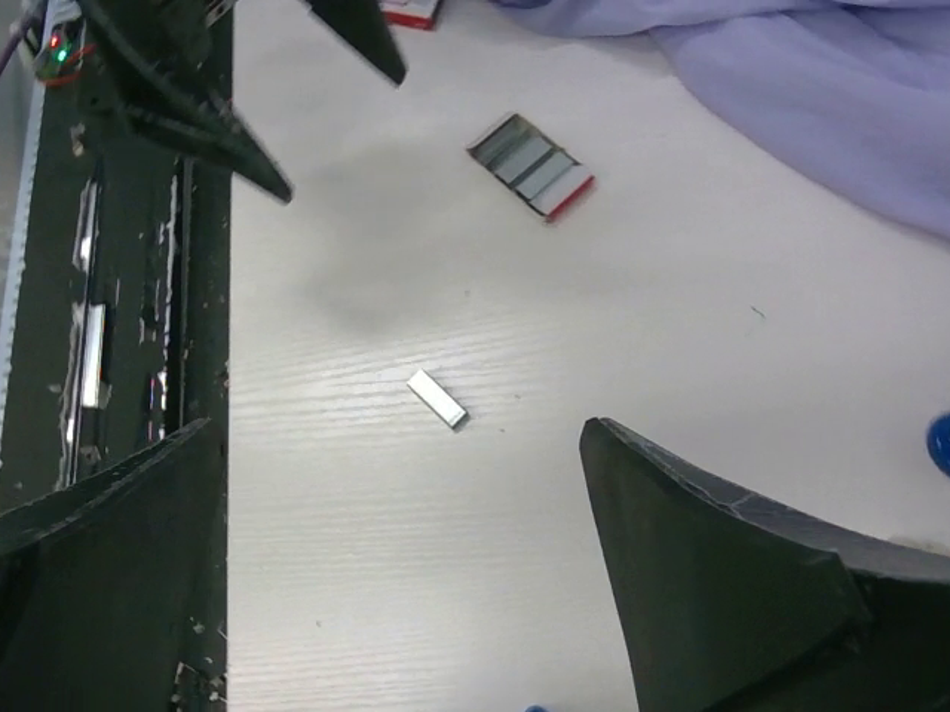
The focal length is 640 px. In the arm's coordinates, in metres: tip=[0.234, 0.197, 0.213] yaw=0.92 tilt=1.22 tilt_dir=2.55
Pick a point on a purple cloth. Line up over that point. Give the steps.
Purple cloth: pixel (880, 89)
Spot straight below the gripper: (470, 514)
Error right in the image: about 0.221 m
Error up in the image: about 0.202 m
Image right, in the arm's axes = (cos(yaw), sin(yaw)) = (cos(0.92), sin(0.92)) = (0.606, 0.796)
Image up, in the arm's axes = (-sin(yaw), cos(yaw)) = (-0.796, 0.606)
Move = error right * image right + error up * image up = 0.221 * (0.606, 0.796) + 0.202 * (-0.796, 0.606) = (-0.027, 0.298) m
New position = tip + move = (0.234, 0.197) + (-0.027, 0.298) = (0.207, 0.495) m
Length of the move = sqrt((-0.027)^2 + 0.298^2) = 0.299 m
Lined up before moving (within 0.02 m)? 0.299 >= 0.02, so no
